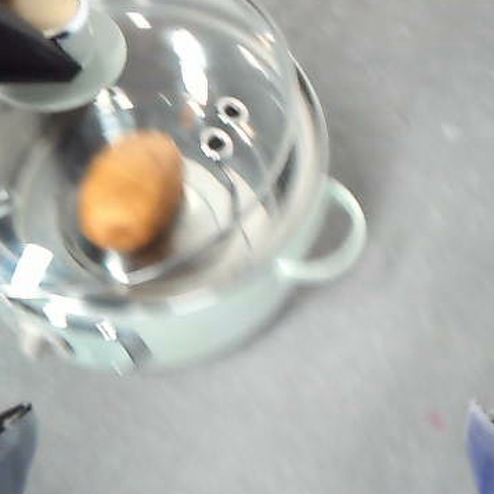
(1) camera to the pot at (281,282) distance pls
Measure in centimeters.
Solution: Depth: 41.2 centimeters.
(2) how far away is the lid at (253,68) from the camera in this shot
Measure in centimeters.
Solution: 42.9 centimeters from the camera.
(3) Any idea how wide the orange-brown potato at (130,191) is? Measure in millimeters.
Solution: Probably around 67 millimeters.
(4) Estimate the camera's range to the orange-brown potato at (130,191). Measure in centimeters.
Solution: It's 40.9 centimeters away.
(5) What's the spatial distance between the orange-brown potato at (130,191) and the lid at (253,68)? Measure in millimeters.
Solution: 121 millimeters or so.
